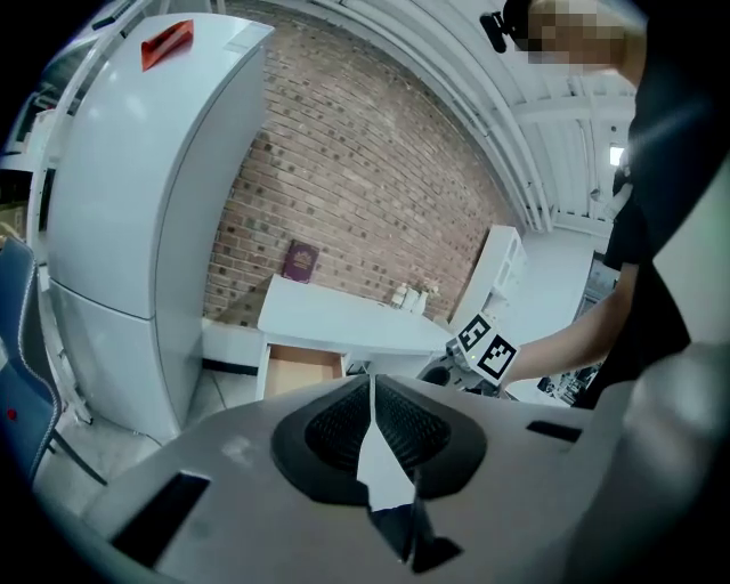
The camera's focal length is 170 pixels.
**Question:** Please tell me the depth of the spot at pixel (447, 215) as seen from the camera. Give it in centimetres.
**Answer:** 135.6cm.

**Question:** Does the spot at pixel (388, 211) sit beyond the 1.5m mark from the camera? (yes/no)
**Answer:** No.

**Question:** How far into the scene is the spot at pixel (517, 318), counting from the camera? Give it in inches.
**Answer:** 81.3in.

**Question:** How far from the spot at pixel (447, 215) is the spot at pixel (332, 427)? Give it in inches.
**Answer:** 64.7in.

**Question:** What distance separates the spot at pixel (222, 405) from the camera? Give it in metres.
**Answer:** 0.687m.

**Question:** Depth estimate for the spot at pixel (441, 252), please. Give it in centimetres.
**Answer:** 146.5cm.

